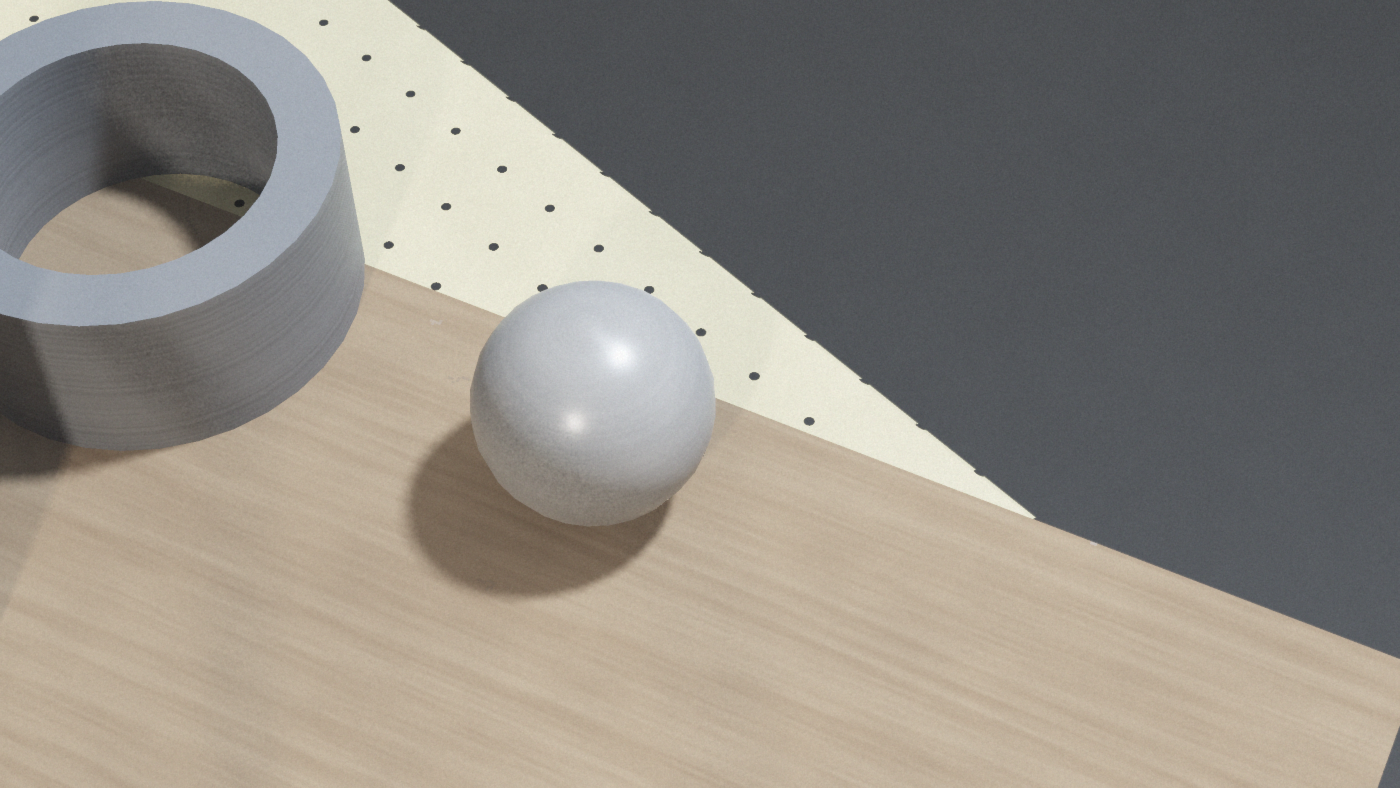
I'm wondering how far the point at (x=556, y=430) is from the ball at pixel (x=592, y=403).
10 millimeters
How far apart are the point at (x=301, y=132) and the point at (x=955, y=723) in real space, point to point?
A) 110 millimeters
B) 405 millimeters
C) 211 millimeters
D) 778 millimeters
C
distance from the point at (x=1225, y=270) to the point at (x=659, y=450)?
A) 5215 millimeters
B) 2627 millimeters
C) 1324 millimeters
D) 667 millimeters
C
Using depth, how far is the point at (x=34, y=379) from the point at (x=354, y=32)?
A) 74 millimeters
B) 156 millimeters
B
camera to the ball at pixel (x=592, y=403) distance pls
A) 528 millimeters
B) 334 millimeters
C) 1319 millimeters
D) 834 millimeters
A
Tell me the distance between the camera and the point at (x=301, y=132).
A) 209 millimeters
B) 126 millimeters
C) 349 millimeters
D) 583 millimeters
D
